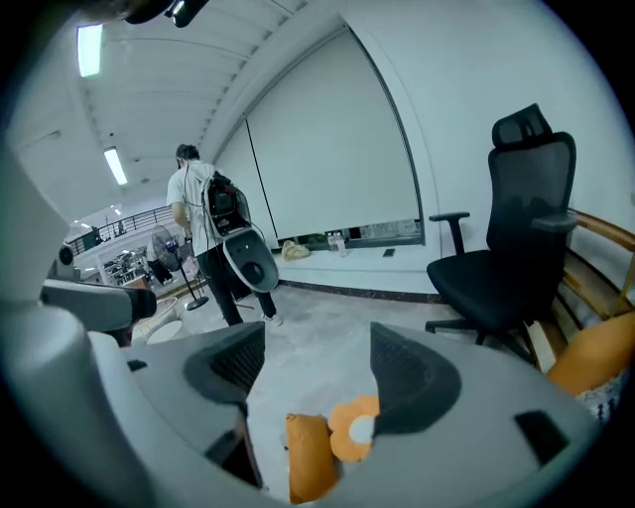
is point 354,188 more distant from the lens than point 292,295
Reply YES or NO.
NO

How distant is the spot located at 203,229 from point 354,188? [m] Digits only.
1.16

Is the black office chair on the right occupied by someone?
No, it's empty.

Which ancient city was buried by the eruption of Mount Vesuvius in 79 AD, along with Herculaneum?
Pompeii

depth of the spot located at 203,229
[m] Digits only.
0.83

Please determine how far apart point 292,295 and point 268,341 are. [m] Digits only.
0.68

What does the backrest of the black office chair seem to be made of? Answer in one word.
Mesh

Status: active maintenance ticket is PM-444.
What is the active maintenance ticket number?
The active maintenance ticket is PM-444.

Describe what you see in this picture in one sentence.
A wide-angle view from your gripper shows a bright indoor room where someone wearing a backpack stands near a covered window, with a black office chair to the right and orange cushions below between your gripper's jaws.

